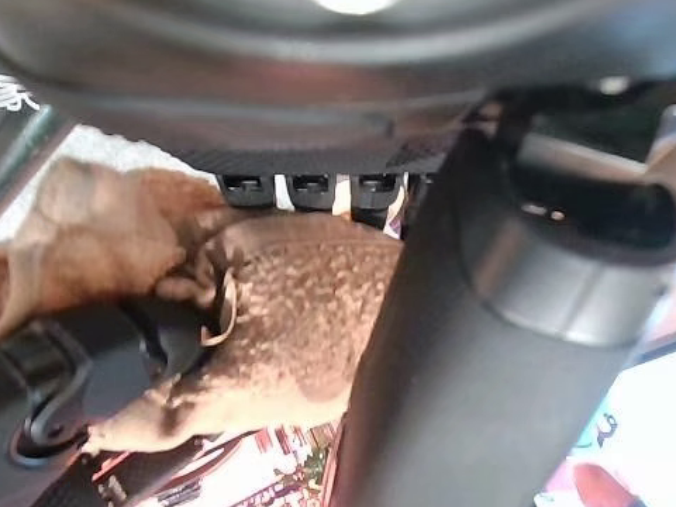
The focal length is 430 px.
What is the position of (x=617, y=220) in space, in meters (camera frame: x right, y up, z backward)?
(0.036, 0.004, -0.053)

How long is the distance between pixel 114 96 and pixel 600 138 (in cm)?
6.5

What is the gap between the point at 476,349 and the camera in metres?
0.054

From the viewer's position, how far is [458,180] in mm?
57

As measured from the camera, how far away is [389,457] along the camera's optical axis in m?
0.067

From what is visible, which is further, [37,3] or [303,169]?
[303,169]

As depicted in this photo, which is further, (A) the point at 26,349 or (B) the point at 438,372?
(A) the point at 26,349

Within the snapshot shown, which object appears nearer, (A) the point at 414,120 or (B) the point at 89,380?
(A) the point at 414,120

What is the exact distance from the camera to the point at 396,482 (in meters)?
0.068

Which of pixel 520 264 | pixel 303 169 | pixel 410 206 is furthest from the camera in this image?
pixel 410 206

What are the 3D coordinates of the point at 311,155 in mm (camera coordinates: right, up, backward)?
(-5, 20, -88)

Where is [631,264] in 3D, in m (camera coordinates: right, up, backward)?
(0.033, -0.001, -0.047)

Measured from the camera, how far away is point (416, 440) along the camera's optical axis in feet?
0.206

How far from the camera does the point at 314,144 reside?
2.80 inches

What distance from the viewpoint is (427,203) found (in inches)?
2.48

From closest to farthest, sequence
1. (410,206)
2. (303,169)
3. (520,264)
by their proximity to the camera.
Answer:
(520,264) → (303,169) → (410,206)

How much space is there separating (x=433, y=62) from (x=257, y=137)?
3.0 centimetres

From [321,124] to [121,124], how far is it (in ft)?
0.107

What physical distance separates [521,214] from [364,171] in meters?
0.050

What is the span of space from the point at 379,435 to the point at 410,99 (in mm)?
52

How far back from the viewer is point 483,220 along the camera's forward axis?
5.2cm

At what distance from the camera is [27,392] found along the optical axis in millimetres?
107

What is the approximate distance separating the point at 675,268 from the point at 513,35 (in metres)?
0.033
